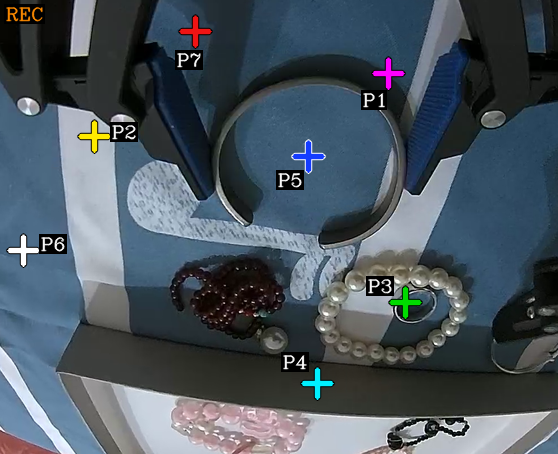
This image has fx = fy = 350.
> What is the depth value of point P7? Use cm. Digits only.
10.3
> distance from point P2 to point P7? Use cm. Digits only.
5.6
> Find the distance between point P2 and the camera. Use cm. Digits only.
12.2
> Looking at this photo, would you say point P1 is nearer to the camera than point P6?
Yes.
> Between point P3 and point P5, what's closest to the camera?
point P5
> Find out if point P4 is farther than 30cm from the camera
No.
